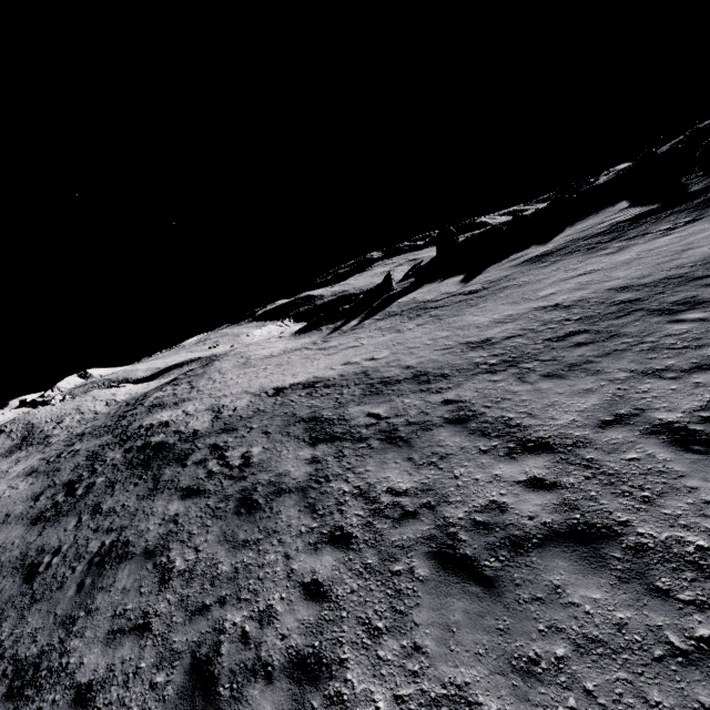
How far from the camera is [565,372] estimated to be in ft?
29.6

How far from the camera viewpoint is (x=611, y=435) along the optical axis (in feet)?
20.6

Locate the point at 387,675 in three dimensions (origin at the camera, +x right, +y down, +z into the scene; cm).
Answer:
(40, 388, 431)

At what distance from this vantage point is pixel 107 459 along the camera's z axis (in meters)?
16.5

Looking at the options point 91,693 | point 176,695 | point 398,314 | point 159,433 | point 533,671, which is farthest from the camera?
point 398,314

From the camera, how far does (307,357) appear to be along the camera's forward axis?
933 inches

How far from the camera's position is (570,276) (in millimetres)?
17922

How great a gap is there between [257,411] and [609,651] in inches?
551

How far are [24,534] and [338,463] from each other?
461 inches

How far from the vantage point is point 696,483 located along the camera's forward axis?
481 centimetres

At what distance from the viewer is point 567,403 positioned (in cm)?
774

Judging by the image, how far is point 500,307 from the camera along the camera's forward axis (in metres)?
17.8

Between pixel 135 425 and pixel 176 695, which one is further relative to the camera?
pixel 135 425

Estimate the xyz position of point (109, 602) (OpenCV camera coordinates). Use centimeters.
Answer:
(-527, 532, 762)

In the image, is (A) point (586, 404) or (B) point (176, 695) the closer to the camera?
(B) point (176, 695)

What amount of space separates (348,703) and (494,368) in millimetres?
8819

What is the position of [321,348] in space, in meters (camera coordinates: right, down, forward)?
(-2.43, -0.44, 25.47)

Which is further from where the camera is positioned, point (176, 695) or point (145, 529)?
point (145, 529)

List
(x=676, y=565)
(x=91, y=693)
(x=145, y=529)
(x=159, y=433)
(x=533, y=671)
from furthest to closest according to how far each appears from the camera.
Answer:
1. (x=159, y=433)
2. (x=145, y=529)
3. (x=91, y=693)
4. (x=676, y=565)
5. (x=533, y=671)

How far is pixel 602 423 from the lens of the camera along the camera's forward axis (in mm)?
6680

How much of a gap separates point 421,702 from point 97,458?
18721 millimetres

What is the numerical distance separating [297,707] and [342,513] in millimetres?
3217

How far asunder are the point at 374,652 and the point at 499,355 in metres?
9.31
